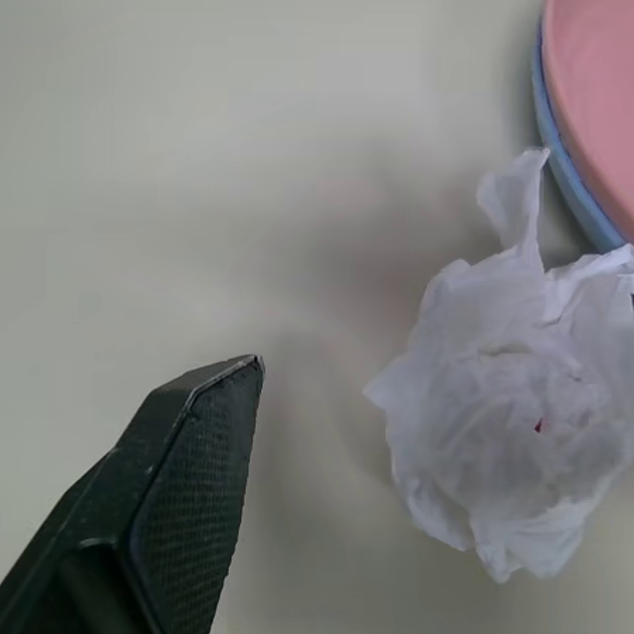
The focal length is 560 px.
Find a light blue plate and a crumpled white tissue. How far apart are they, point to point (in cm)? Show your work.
Light blue plate: at (578, 184), depth: about 14.1 cm
Crumpled white tissue: at (509, 422), depth: about 9.6 cm
Offset in the image plane: about 6.0 cm
Depth offset = 14.1 - 9.6 = 4.5 cm
Straight-line distance = sqrt(offset in the image plane^2 + depth offset^2) = sqrt(6.0^2 + 4.5^2) = 7.5 cm
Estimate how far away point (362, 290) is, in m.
0.144
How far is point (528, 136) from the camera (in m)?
0.173
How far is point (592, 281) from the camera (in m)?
0.113
